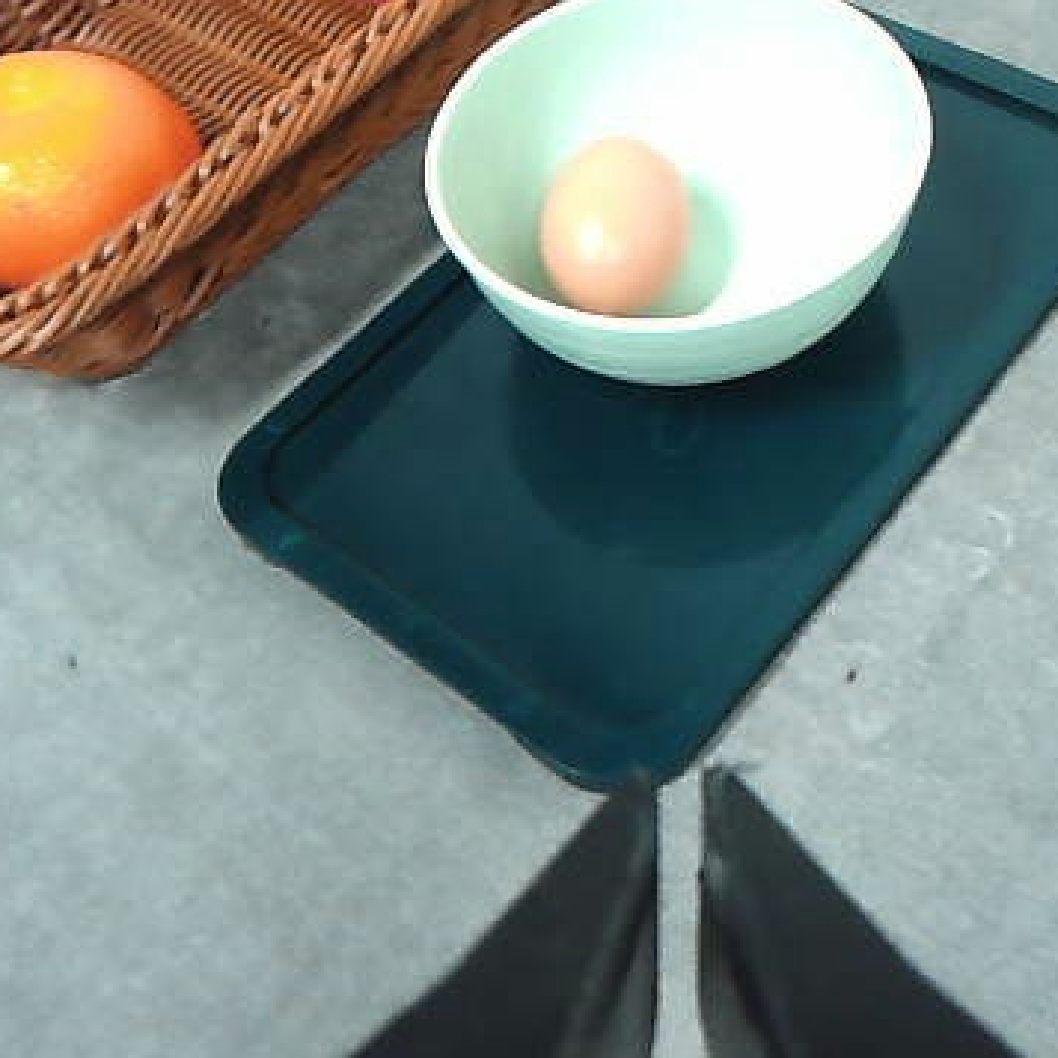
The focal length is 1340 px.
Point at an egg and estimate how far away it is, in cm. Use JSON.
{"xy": [613, 221], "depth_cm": 36.8}
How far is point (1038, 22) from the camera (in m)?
0.46
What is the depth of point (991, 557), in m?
0.35
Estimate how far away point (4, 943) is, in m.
0.32
